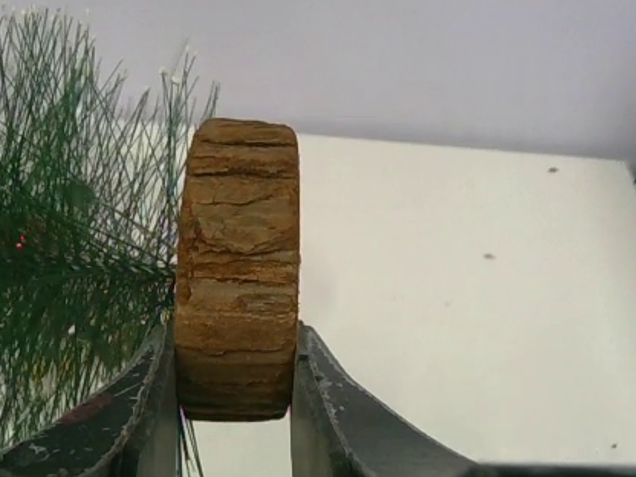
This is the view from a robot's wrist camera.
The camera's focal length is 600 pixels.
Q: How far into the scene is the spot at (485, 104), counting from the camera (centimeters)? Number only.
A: 76.8
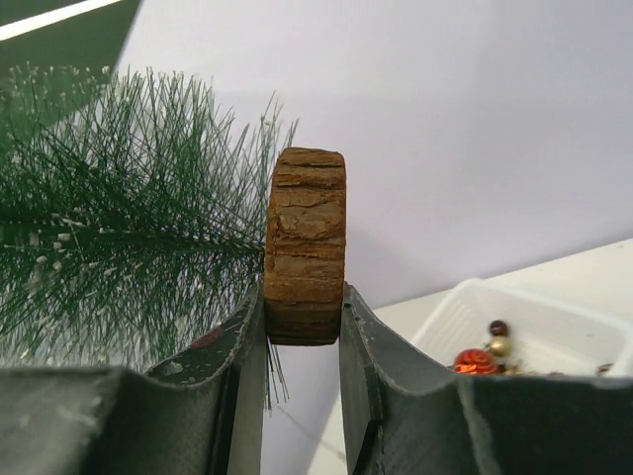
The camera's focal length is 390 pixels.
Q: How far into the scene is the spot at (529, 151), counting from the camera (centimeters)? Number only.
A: 67.3
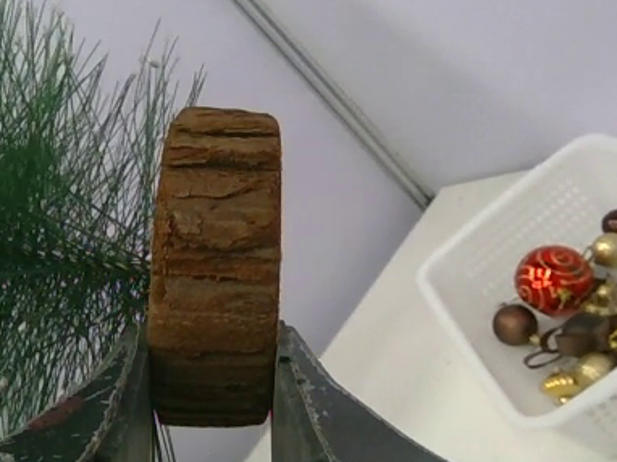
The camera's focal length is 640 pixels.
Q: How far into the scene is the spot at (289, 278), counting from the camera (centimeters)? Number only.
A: 112.0
